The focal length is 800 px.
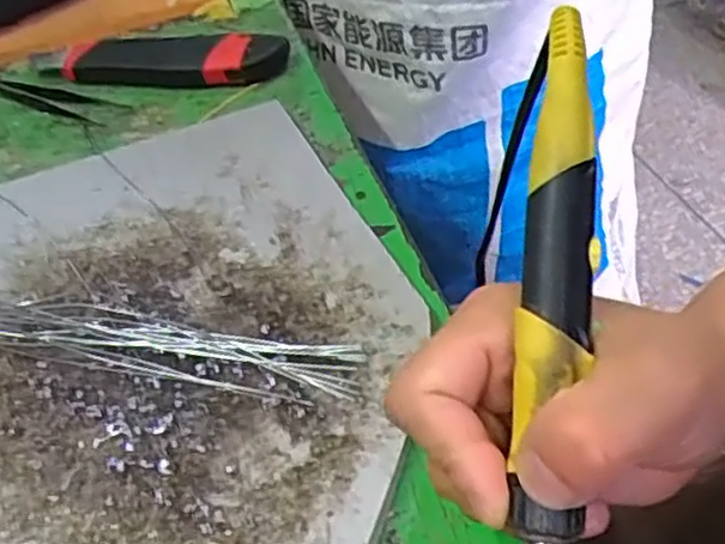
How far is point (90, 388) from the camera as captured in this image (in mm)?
302

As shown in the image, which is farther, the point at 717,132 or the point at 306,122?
the point at 717,132

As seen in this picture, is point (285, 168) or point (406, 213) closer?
point (285, 168)

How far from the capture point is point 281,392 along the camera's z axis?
28.8cm

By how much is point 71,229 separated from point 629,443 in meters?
0.291

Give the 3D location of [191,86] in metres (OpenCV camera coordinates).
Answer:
(-0.105, -0.113, 0.492)

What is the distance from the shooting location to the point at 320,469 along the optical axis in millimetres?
264

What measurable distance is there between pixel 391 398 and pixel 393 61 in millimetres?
446

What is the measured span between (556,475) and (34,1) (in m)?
0.577

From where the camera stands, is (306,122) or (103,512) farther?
(306,122)

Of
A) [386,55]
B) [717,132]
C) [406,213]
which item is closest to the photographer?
[386,55]

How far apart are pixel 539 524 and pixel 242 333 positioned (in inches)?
6.14

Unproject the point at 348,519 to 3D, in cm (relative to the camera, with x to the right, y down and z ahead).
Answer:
(-0.4, 7.7, 25.0)

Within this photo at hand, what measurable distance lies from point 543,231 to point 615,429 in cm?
5.6

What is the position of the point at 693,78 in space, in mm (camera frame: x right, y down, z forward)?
(746, -436, 1800)

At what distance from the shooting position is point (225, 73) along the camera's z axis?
1.559 ft

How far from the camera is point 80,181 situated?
1.350 feet

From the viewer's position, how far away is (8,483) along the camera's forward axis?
0.905 ft

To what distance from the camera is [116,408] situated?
0.293 meters

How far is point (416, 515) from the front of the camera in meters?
0.260

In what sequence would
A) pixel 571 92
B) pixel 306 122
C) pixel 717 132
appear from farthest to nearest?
pixel 717 132 > pixel 306 122 > pixel 571 92

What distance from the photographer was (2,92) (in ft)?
1.672

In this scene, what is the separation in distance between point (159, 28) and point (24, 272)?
0.863ft
